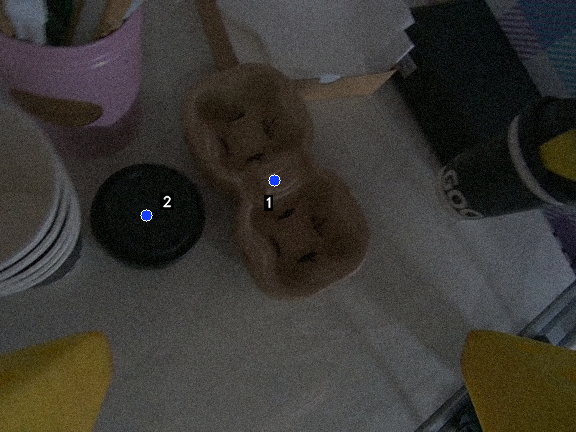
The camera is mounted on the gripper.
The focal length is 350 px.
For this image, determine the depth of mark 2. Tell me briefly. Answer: Maybe 27.8 cm.
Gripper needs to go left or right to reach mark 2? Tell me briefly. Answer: Left for mark 2.
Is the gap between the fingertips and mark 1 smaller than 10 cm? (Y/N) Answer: N.
